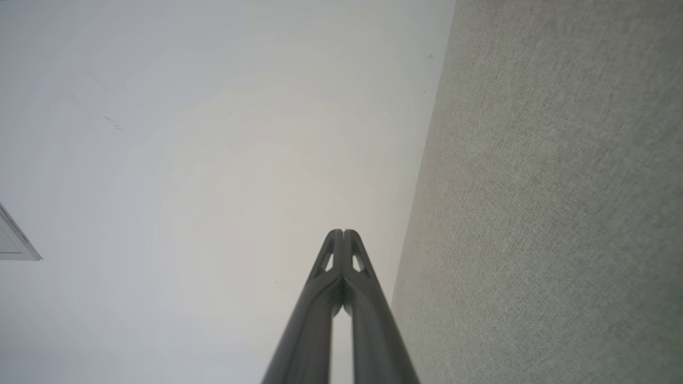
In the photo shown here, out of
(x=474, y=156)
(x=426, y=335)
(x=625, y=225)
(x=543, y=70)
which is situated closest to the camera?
(x=625, y=225)

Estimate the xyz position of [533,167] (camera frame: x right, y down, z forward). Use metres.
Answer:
(0.118, -0.027, 0.158)

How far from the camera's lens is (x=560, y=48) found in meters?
0.138

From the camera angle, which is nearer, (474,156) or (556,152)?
(556,152)

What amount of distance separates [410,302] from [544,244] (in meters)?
0.263

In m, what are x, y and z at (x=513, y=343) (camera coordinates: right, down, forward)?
(0.118, 0.090, 0.175)

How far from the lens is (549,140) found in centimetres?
14.7

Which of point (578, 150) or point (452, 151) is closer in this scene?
point (578, 150)

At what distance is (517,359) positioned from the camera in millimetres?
172

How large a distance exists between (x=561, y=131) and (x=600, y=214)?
4.9cm

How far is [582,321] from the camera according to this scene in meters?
0.129

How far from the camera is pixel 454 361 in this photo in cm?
25.2

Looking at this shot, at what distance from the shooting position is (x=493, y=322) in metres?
0.195

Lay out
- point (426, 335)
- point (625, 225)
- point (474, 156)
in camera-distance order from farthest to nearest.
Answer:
point (426, 335) → point (474, 156) → point (625, 225)

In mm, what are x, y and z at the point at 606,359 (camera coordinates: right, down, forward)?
(127, 71, 118)

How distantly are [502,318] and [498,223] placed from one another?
6.8cm

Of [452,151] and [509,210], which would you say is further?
[452,151]

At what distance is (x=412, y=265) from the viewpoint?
37.9cm

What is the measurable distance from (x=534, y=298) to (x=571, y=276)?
31mm

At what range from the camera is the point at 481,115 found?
212mm

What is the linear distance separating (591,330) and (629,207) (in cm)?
6.3

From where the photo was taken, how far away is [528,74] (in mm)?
161
